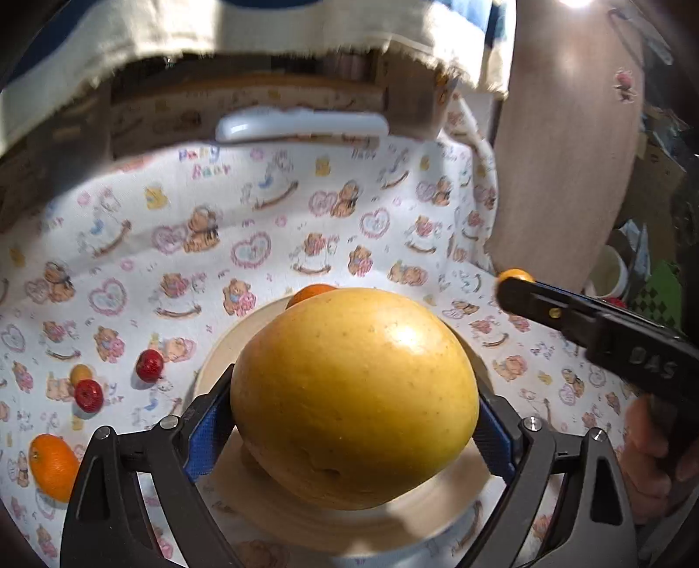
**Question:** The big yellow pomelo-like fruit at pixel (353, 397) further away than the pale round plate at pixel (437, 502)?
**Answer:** No.

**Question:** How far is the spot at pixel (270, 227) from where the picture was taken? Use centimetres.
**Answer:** 21.1

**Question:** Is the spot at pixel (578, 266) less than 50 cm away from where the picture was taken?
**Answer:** Yes.

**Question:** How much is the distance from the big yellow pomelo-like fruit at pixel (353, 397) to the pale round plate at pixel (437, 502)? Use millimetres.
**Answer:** 115

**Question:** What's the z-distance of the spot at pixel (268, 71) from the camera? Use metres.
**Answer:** 0.237

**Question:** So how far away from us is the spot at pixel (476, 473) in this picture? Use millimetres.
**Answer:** 116

